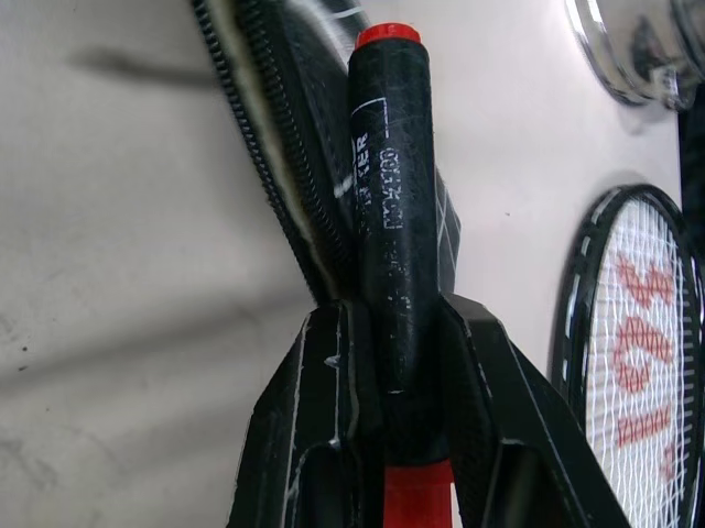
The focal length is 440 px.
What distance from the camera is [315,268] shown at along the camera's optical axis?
105mm

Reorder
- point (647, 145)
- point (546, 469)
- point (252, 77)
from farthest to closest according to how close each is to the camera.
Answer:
1. point (647, 145)
2. point (252, 77)
3. point (546, 469)

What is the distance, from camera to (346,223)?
10.2 cm

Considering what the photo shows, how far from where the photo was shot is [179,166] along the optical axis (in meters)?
0.126

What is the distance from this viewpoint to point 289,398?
64 millimetres

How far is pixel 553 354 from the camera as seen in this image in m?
0.256

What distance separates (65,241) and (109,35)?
0.057 meters

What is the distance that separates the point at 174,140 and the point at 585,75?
29.1 cm

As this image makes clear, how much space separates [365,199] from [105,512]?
106 millimetres

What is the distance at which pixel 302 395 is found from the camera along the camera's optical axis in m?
0.064

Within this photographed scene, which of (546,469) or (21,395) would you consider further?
(21,395)

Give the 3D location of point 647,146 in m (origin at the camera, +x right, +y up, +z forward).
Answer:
(0.245, 0.097, 0.349)

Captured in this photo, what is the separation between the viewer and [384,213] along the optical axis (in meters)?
0.092

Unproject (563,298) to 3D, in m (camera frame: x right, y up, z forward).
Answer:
(0.132, -0.020, 0.264)

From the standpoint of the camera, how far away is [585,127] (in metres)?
0.292

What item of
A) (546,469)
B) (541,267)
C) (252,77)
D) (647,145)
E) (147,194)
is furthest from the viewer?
(647,145)

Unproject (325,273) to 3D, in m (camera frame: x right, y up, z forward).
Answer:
(-0.005, -0.002, 0.104)

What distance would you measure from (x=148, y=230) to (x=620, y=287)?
0.305 metres

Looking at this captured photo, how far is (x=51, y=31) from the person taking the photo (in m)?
0.109

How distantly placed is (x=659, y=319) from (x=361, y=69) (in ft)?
1.149

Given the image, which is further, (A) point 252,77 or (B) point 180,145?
(B) point 180,145

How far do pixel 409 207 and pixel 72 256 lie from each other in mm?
87

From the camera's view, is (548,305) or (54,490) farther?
(548,305)
